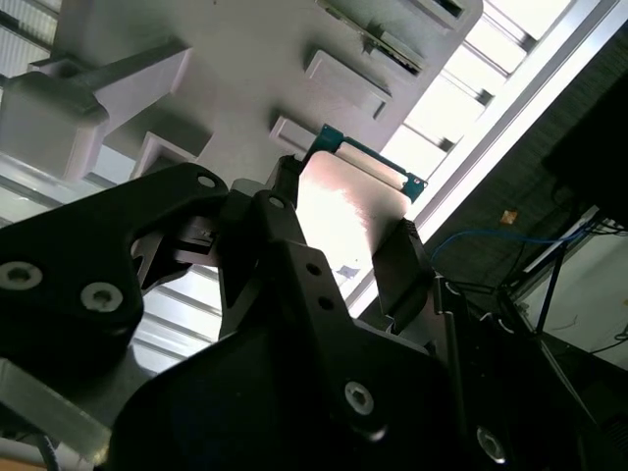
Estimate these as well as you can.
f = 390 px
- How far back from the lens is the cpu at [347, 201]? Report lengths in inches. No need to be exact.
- Approx. 6 in.
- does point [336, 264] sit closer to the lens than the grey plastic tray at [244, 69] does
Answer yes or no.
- Yes.
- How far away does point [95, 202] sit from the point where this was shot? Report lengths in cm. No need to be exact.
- Approx. 8 cm.
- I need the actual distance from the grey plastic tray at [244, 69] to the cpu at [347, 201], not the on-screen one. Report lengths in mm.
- Approx. 144 mm.
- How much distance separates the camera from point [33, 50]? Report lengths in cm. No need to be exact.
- Approx. 25 cm.
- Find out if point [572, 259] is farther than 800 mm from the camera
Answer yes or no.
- Yes.
